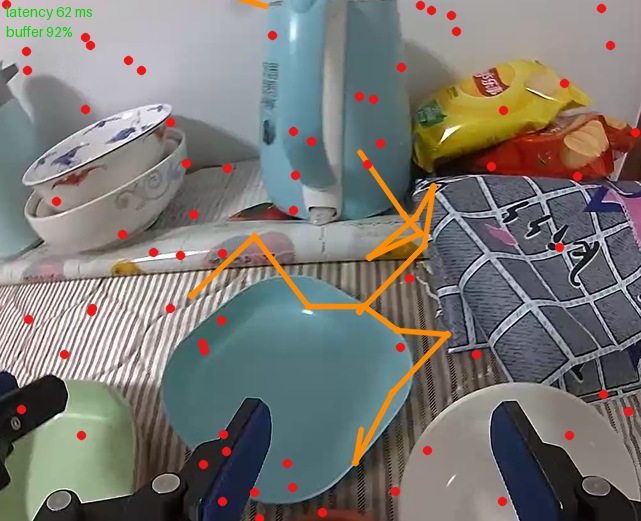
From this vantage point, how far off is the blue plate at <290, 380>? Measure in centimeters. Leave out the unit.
25.2
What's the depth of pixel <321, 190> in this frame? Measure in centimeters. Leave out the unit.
32.2
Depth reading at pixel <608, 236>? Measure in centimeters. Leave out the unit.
24.8
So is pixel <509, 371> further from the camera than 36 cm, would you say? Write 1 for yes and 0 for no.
0
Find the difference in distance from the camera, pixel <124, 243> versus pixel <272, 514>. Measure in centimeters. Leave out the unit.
17.0
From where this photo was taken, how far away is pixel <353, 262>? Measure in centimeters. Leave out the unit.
33.1
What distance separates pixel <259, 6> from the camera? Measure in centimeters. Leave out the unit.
36.5
